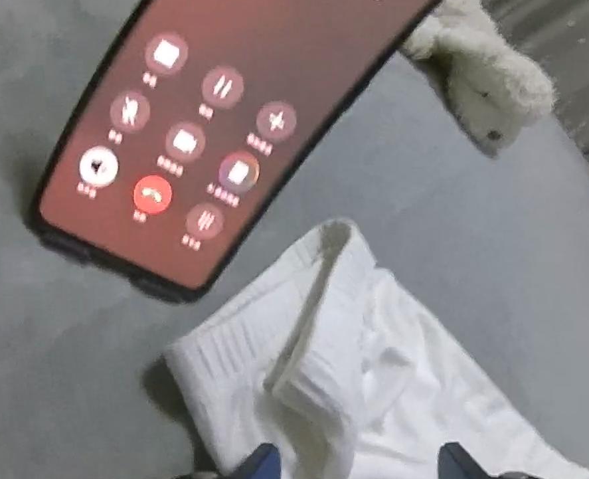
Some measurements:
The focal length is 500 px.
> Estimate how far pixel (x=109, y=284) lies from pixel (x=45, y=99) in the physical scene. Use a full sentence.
In the real scene, pixel (x=45, y=99) and pixel (x=109, y=284) are separated by 8.4 centimetres, point to point.
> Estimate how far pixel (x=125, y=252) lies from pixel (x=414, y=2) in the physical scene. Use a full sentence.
In the real scene, pixel (x=414, y=2) and pixel (x=125, y=252) are separated by 12.3 centimetres, point to point.
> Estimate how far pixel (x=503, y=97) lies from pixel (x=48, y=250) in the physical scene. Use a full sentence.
In the real scene, pixel (x=48, y=250) and pixel (x=503, y=97) are separated by 48.1 centimetres, point to point.
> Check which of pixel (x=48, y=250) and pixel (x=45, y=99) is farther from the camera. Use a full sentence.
Ranking pixel (x=48, y=250) and pixel (x=45, y=99) by depth, the farther comes out as pixel (x=45, y=99).
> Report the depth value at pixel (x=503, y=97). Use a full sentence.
Pixel (x=503, y=97) lies at roughly 49.2 centimetres from the camera.
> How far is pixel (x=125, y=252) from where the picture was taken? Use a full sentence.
Pixel (x=125, y=252) sits 16.3 centimetres from the camera.
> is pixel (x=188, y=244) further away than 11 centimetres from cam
yes
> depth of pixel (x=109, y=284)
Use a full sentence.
Pixel (x=109, y=284) lies at roughly 16.0 centimetres from the camera.
